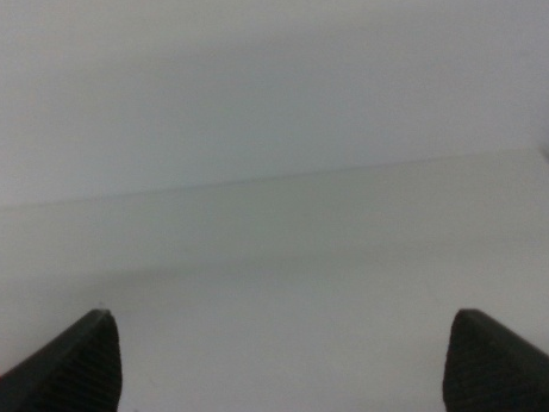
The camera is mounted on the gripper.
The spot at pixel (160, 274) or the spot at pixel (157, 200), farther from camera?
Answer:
spot at pixel (157, 200)
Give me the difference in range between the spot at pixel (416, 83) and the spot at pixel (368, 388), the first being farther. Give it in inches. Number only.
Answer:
8.5
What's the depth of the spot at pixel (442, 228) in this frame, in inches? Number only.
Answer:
20.5
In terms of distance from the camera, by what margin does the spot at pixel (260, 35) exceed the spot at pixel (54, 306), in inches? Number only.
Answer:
2.9
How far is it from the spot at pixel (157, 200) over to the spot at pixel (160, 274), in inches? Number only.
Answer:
5.5
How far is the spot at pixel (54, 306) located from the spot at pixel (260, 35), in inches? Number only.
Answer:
13.3
